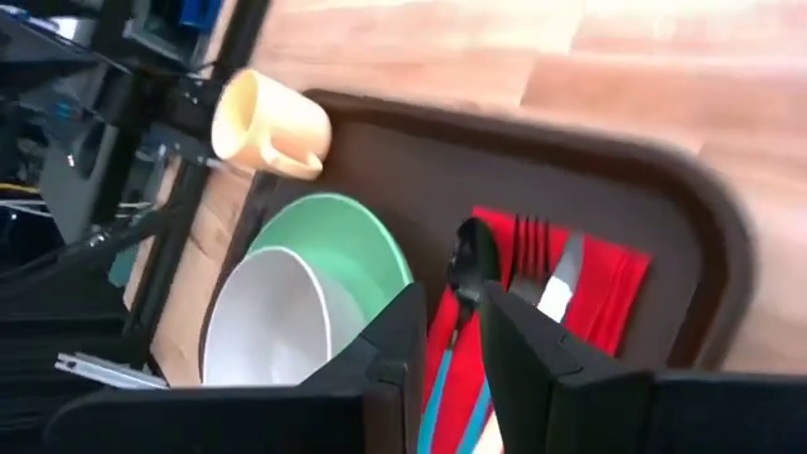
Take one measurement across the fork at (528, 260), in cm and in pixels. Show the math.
Actual size ≈ 2.3 cm
Opposite edges: (512, 259), (549, 262)
Apparent size = √((549 − 512)² + (262 − 259)²) = 37 px
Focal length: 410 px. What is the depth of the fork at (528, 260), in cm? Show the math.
Distance = focal length × actual size / apparent size = 410 × 2.3 / 37 = 25.5 cm
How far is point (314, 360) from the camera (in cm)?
36.0
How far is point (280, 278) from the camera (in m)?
0.356
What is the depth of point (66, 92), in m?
0.484
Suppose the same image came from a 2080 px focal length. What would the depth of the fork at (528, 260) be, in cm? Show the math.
Distance = focal length × actual size / apparent size = 2080 × 2.3 / 37 = 129.3 cm
